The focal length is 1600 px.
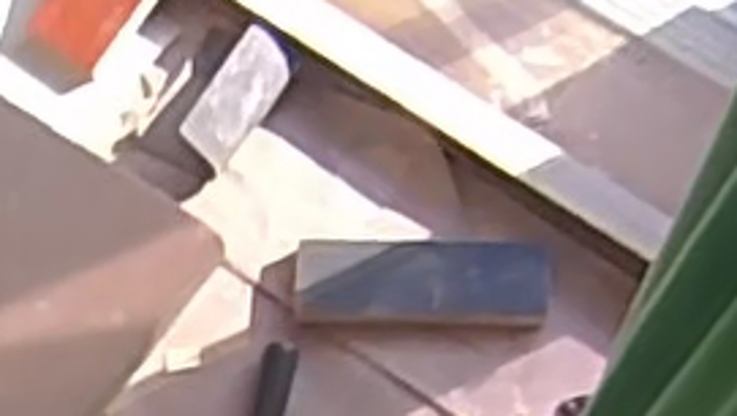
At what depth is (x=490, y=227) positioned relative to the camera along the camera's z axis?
1.115 metres

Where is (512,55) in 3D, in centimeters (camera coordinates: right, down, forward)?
(14.2, -15.0, 157.7)

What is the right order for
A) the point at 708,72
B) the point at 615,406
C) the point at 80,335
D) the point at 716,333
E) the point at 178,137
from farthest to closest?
the point at 708,72 → the point at 178,137 → the point at 80,335 → the point at 615,406 → the point at 716,333

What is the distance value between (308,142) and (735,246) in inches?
32.66

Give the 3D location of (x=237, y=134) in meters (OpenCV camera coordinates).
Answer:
(-0.091, -0.051, 1.124)

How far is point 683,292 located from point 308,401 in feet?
2.449

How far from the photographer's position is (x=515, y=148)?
1108 millimetres

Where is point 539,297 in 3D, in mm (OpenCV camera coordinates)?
(119, 62, 1103)

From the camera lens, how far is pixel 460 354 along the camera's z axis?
1.097m

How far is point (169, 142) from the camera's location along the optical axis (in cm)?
111.8

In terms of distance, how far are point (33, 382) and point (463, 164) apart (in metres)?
0.626

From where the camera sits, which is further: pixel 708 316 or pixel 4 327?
pixel 4 327

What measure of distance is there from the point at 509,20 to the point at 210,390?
65.0 centimetres

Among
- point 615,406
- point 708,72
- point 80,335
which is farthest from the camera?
point 708,72

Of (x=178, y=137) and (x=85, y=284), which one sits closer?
(x=85, y=284)

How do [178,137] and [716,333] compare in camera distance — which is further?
[178,137]

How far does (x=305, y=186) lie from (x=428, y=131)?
0.095m

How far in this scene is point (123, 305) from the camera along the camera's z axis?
0.549 metres

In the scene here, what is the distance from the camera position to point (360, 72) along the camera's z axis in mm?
1143

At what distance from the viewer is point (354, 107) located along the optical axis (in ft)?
3.750

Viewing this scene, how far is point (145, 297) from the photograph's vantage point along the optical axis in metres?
0.551

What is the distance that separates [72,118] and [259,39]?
149mm

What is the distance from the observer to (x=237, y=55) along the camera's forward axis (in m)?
1.135
